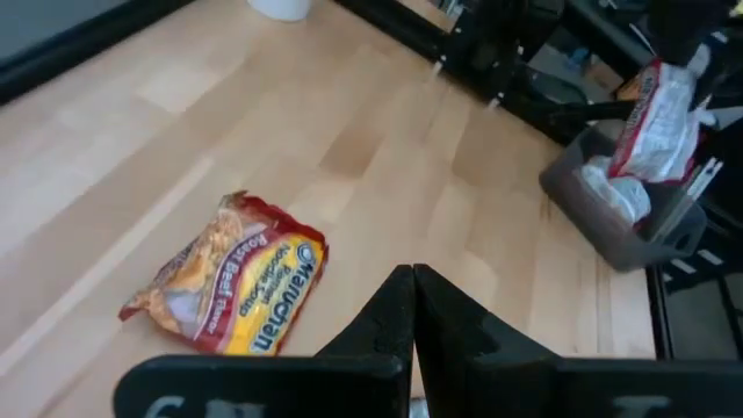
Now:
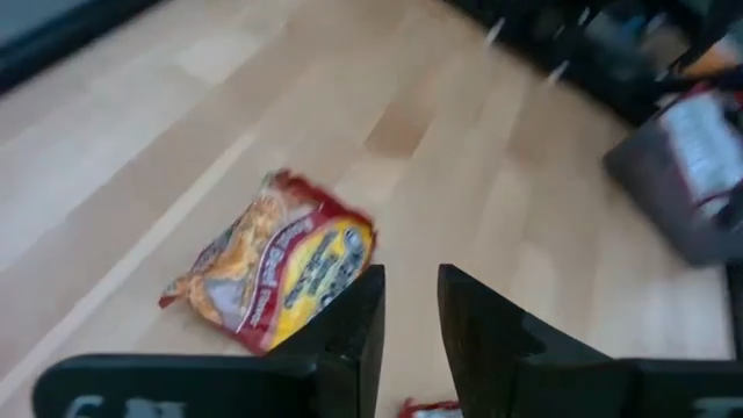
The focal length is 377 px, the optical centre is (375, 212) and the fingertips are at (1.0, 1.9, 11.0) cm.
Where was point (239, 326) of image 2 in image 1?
[196, 334]
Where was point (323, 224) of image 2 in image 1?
[276, 240]
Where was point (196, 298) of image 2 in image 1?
[156, 310]
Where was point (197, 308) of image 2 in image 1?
[157, 318]
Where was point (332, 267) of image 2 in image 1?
[285, 278]
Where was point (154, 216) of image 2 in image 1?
[117, 235]
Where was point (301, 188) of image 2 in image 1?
[256, 207]
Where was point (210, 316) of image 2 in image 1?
[169, 325]
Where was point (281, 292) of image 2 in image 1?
[236, 301]
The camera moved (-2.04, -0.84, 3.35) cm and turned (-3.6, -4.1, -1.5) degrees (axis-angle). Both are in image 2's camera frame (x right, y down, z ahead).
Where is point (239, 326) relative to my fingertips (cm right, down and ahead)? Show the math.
Match in image 1: (196, 334)
Lens distortion: small
With the camera's turn undone = (196, 334) rotated by (3.6, 4.1, 1.5) degrees = (228, 301)
Disparity in y = 301 - 326 = -25 px
Pixels from centre = 301 - 212 = 89 px
Depth = (focal length · move down - pixels from centre · move ahead) / disparity = (377 · (-0.84) - 89 · 3.35) / (-25) = (-316.68 - 298.15) / (-25) = -614.83 / (-25) = 24.6 cm
Right of the camera = (x - centre x) · depth / focal length = (239 - 375) · 24.6 / 377 = -8.9 cm
Down from the camera = (y - centre y) · depth / focal length = (326 - 212) · 24.6 / 377 = 7.4 cm
Offset = (right, down, depth) - fingertips = (-8.9, 7.4, 24.6) - (1.0, 1.9, 11.0) = (-9.9, 5.5, 13.6) cm
Is that point where the fingertips would close? no
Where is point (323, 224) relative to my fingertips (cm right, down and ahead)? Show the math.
Match in image 1: (276, 240)
Lens distortion: small
With the camera's turn undone = (276, 240) rotated by (3.6, 4.1, 1.5) degrees = (304, 214)
Disparity in x = 304 - 323 = -19 px
Pixels from centre = 304 - 375 = -71 px
Depth = (focal length · move right - pixels from centre · move ahead) / disparity = (377 · (-2.04) - (-71) · 3.35) / (-19) = (-769.08 - (-237.85)) / (-19) = -531.23 / (-19) = 28.0 cm
Right of the camera = (x - centre x) · depth / focal length = (323 - 375) · 28.0 / 377 = -3.9 cm
Down from the camera = (y - centre y) · depth / focal length = (224 - 212) · 28.0 / 377 = 0.9 cm
Offset = (right, down, depth) - fingertips = (-3.9, 0.9, 28.0) - (1.0, 1.9, 11.0) = (-4.9, -1.0, 17.0) cm
Is that point where the fingertips would close? no
